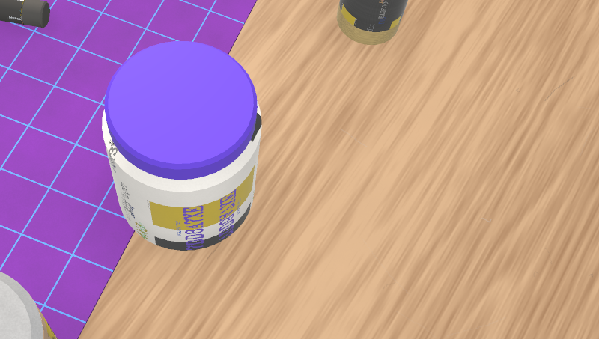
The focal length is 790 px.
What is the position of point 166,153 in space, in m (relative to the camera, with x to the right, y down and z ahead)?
(-0.064, -0.008, 0.380)

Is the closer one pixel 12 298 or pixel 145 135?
pixel 12 298

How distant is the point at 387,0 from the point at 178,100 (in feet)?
0.607

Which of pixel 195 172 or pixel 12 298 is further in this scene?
pixel 195 172

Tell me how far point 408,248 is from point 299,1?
0.201m

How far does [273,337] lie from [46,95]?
0.215m

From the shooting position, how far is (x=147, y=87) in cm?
39.6

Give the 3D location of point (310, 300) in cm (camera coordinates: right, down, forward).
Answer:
(0.6, 7.8, 46.6)

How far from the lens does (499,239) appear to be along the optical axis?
19.56 inches

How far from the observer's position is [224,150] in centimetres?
38.4

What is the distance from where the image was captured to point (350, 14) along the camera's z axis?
0.539m

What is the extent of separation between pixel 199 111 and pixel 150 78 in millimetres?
32

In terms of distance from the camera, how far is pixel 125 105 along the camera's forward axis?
15.36 inches

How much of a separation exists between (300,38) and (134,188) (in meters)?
0.200

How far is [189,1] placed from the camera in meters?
0.556

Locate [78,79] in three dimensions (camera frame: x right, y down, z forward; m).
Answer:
(-0.145, -0.059, 0.518)

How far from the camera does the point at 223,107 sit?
39.5 cm

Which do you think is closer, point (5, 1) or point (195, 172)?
point (195, 172)

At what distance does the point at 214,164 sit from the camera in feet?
1.260

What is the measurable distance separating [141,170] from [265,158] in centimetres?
12.8

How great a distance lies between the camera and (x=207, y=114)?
1.288ft

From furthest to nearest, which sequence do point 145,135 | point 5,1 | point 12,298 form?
point 5,1, point 145,135, point 12,298

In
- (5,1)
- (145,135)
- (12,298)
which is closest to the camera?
(12,298)
